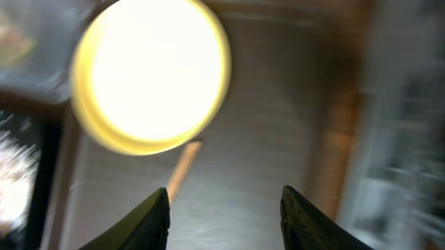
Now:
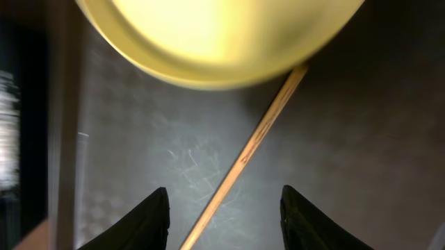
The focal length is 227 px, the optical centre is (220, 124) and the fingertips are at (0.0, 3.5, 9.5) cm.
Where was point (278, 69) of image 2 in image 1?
[187, 138]
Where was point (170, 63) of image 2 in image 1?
[135, 144]
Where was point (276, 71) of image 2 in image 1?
[186, 139]
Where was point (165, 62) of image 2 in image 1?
[133, 144]
